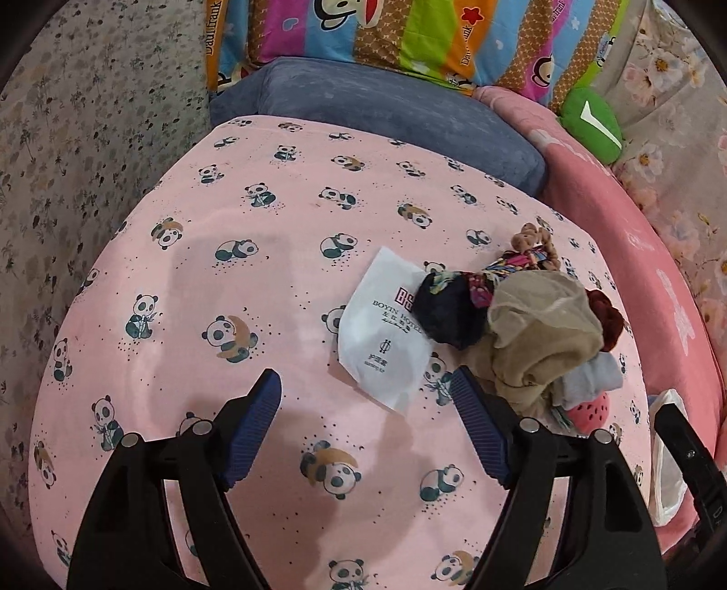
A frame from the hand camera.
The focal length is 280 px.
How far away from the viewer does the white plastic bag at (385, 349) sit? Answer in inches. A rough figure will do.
7
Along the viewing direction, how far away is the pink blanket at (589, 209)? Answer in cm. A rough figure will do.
48
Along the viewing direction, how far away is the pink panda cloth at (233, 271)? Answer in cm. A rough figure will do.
19
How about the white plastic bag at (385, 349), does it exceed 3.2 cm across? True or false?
true
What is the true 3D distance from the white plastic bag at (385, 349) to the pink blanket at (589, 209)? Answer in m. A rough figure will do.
0.66
